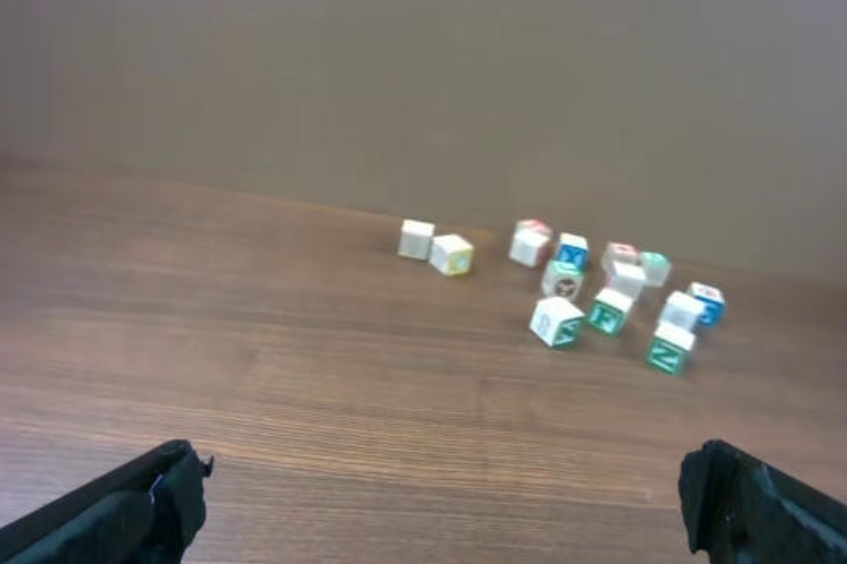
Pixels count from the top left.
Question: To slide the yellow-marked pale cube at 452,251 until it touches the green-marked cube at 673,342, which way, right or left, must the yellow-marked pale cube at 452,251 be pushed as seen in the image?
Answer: Right.

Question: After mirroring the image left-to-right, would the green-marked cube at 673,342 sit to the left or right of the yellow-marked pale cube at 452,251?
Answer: Left.

